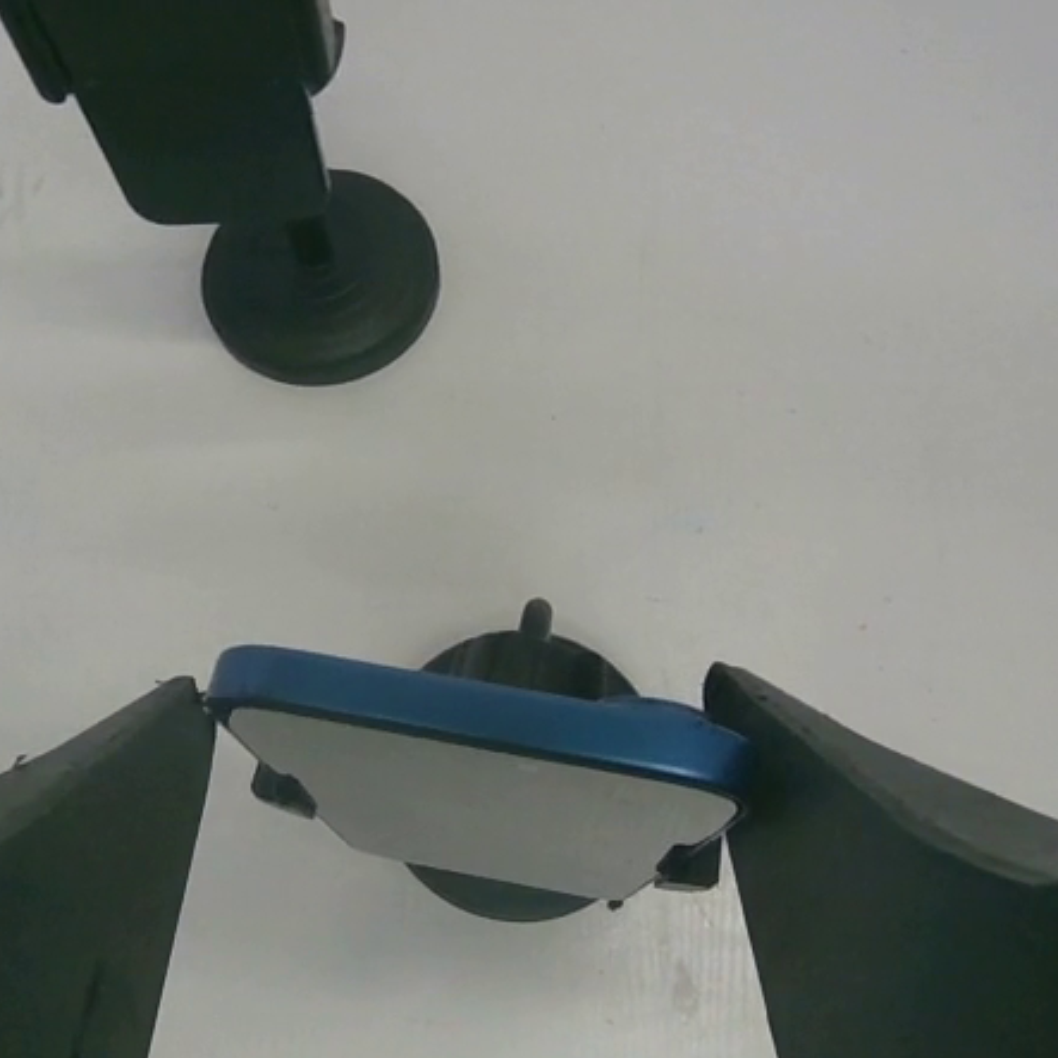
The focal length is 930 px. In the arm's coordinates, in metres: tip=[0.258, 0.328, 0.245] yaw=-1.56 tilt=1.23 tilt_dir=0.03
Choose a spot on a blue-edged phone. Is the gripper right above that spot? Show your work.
Blue-edged phone: at (474, 774)
Spot straight below the gripper: (455, 695)
Offset right in the image ≈ 0.003 m
Offset up in the image ≈ -0.013 m
Image right, in the arm's axes = (cos(yaw), sin(yaw)) = (cos(-1.56), sin(-1.56)) = (0.011, -1.000)
Image up, in the arm's axes = (-sin(yaw), cos(yaw)) = (1.000, 0.011)
Move = offset right · image right + offset up · image up = 0.003 · (0.011, -1.000) + (-0.013) · (1.000, 0.011) = (-0.013, -0.003) m
Goal = tip + move = (0.258, 0.328) + (-0.013, -0.003) = (0.245, 0.325) m
Length of the move = √((-0.013)² + (-0.003)²) = 0.013 m
Lined up (within 0.02 m)? 0.013 < 0.02, so yes
